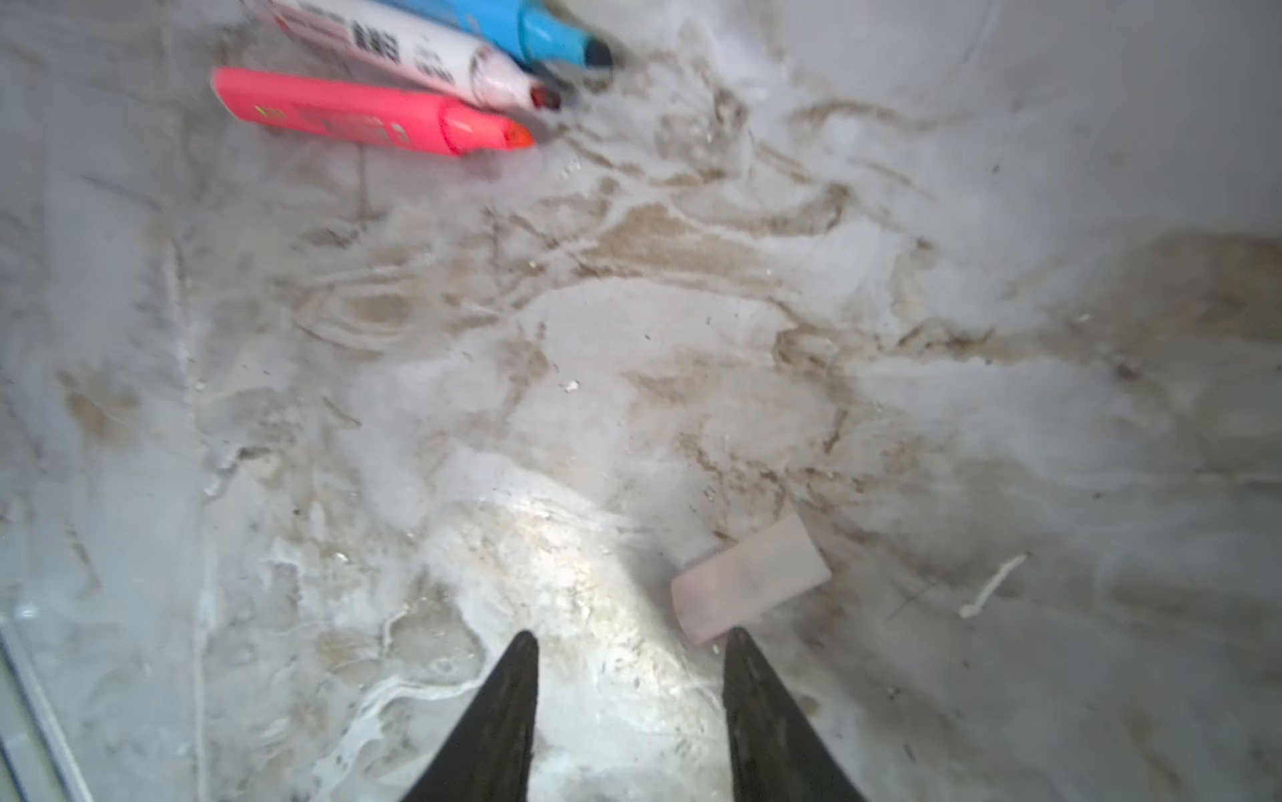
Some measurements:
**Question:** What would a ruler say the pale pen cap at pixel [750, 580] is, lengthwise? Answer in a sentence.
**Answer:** It measures roughly 1.6 inches.

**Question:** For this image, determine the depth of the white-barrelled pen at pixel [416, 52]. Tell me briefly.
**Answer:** Around 5.0 inches.

